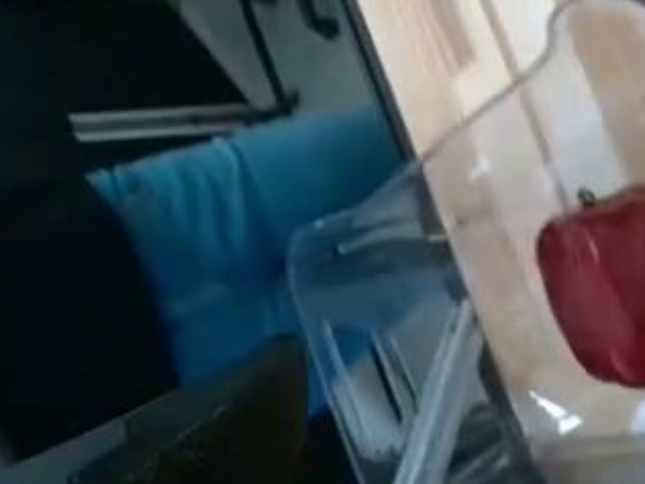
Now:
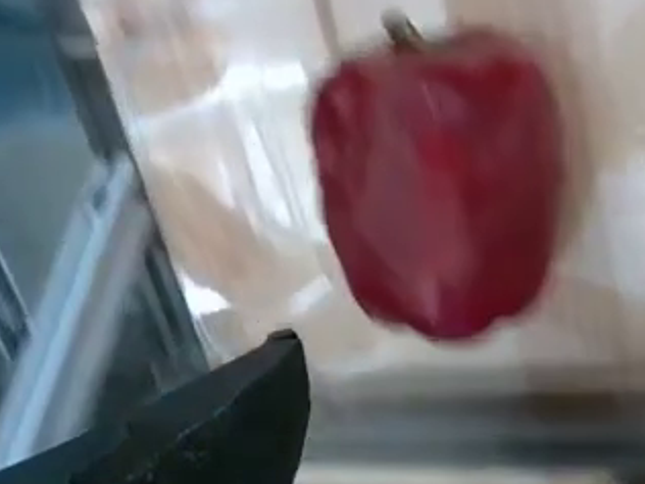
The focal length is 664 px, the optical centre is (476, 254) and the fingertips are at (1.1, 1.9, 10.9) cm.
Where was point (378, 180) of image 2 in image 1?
[573, 284]
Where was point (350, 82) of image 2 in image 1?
[550, 232]
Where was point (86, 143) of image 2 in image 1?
[448, 296]
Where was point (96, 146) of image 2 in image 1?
[452, 295]
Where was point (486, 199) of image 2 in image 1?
[628, 289]
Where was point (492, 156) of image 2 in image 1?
[626, 262]
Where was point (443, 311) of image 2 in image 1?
[626, 367]
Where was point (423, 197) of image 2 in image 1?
[598, 294]
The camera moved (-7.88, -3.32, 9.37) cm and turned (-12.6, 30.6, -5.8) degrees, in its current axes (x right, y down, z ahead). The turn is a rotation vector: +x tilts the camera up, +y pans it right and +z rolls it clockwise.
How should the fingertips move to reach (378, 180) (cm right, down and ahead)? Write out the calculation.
Match in image 1: (573, 284)
Lens distortion: small
Without the rotation = (573, 284) rotated by (12.6, -30.6, 5.8) degrees = (206, 121)
Shift in x = 206 - 378 = -172 px
Pixels from centre = 206 - 476 = -270 px
Depth = (focal length * move right - pixels from centre * move ahead) / shift = (664 * (-7.88) - (-270) * 9.37) / (-172) = (-5232.32 - (-2529.9)) / (-172) = -2702.42 / (-172) = 15.7 cm
Right of the camera = (x - centre x) * depth / focal length = (378 - 476) * 15.7 / 664 = -2.3 cm
Down from the camera = (y - centre y) * depth / focal length = (180 - 254) * 15.7 / 664 = -1.7 cm
Offset = (right, down, depth) - fingertips = (-2.3, -1.7, 15.7) - (1.1, 1.9, 10.9) = (-3.4, -3.6, 4.8) cm
Between the fingers? no
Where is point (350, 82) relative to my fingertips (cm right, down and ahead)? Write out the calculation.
Match in image 1: (550, 232)
Lens distortion: small
Without the rotation = (550, 232) rotated by (12.6, -30.6, 5.8) degrees = (183, 59)
Shift in x = 183 - 350 = -167 px
Pixels from centre = 183 - 476 = -293 px
Depth = (focal length * move right - pixels from centre * move ahead) / shift = (664 * (-7.88) - (-293) * 9.37) / (-167) = (-5232.32 - (-2745.41)) / (-167) = -2486.91 / (-167) = 14.9 cm
Right of the camera = (x - centre x) * depth / focal length = (350 - 476) * 14.9 / 664 = -2.8 cm
Down from the camera = (y - centre y) * depth / focal length = (82 - 254) * 14.9 / 664 = -3.9 cm
Offset = (right, down, depth) - fingertips = (-2.8, -3.9, 14.9) - (1.1, 1.9, 10.9) = (-3.9, -5.8, 4.0) cm
Between the fingers? no
